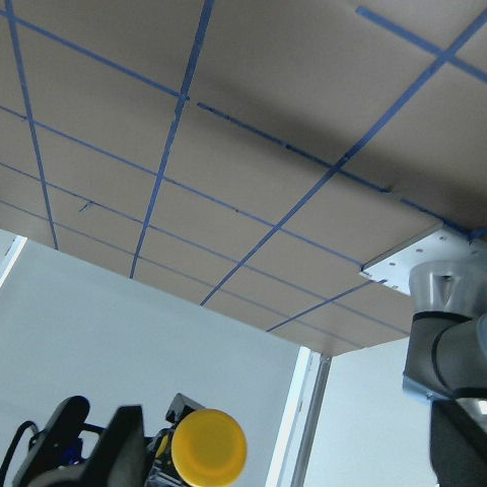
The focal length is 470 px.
On which side, left or right, of the fingers is the yellow cap?
A) left
B) right
A) left
What distance along the pointing axis separates the jaws from the yellow cap?
A) 5.7 cm
B) 19.4 cm
C) 35.9 cm
D) 10.5 cm
D) 10.5 cm
